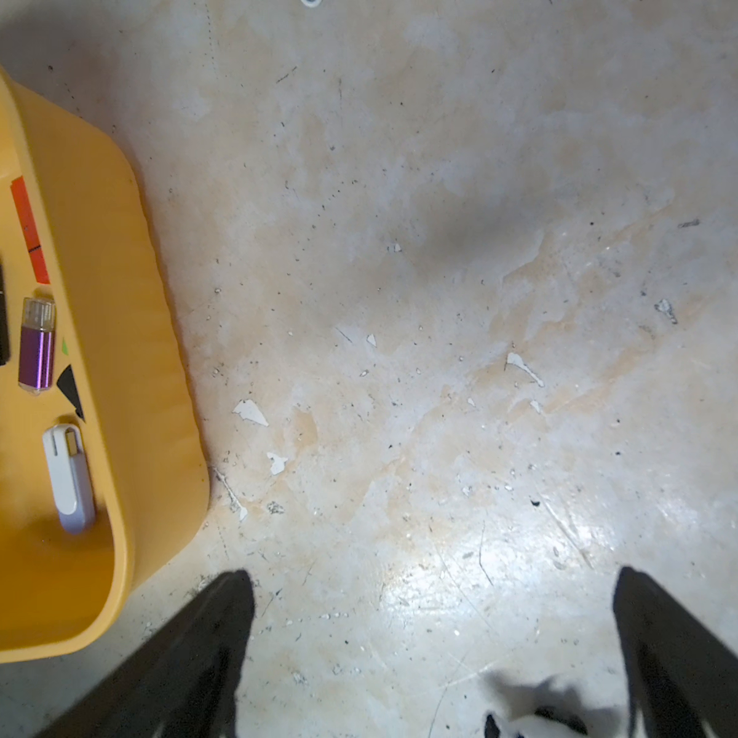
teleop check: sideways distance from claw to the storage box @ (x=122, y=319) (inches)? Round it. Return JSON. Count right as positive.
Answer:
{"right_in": -5}
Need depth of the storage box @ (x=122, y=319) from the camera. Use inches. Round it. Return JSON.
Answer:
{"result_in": 7}
